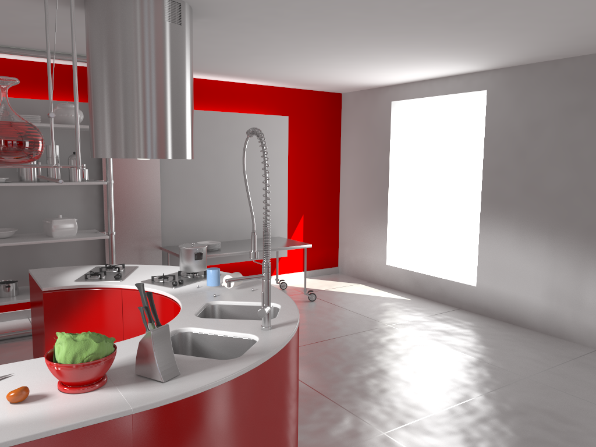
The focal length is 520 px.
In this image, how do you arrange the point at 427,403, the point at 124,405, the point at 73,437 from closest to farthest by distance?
the point at 73,437, the point at 124,405, the point at 427,403

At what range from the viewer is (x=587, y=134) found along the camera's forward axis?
4.57m

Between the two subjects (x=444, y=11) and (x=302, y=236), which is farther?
(x=302, y=236)

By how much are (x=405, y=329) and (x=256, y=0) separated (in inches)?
133

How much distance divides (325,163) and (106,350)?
5810 mm

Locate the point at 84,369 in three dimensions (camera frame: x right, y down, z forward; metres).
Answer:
(-0.69, 0.47, 1.67)

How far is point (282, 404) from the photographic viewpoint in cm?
222

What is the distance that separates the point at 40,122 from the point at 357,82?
3565 mm

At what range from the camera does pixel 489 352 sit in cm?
452

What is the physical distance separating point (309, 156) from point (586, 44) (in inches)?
147

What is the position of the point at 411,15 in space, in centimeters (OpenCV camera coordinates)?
(74, -136, 338)

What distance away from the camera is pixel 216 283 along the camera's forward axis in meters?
3.08

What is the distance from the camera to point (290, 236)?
7.10 meters

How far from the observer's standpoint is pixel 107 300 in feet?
10.5

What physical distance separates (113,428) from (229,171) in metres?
4.73

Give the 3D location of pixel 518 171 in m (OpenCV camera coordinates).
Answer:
(2.20, -0.51, 5.14)

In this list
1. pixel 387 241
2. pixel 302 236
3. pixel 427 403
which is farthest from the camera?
pixel 302 236

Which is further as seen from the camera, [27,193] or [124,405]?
[27,193]

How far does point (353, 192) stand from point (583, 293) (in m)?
3.32

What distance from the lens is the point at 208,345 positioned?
2368 mm

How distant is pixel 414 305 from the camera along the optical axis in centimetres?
595

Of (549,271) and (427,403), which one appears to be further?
(549,271)

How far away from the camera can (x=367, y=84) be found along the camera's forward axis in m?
6.48
